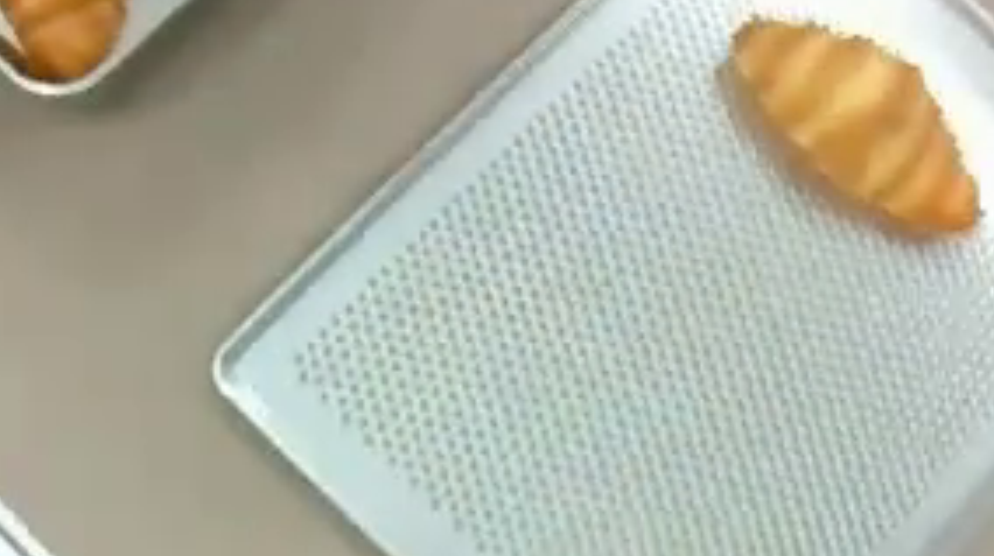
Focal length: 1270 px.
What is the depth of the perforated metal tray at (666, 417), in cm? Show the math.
Actual size ≈ 31.0 cm
Edges: (490, 89), (953, 552)
Size in the image = sqrt((953 - 490)^2 + (552 - 89)^2) = 655 px
Depth = focal length * actual size / size in the image = 1270 * 31.0 / 655 = 60.1 cm
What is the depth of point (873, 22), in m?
0.595
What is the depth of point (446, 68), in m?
0.588
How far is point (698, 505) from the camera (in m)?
0.568
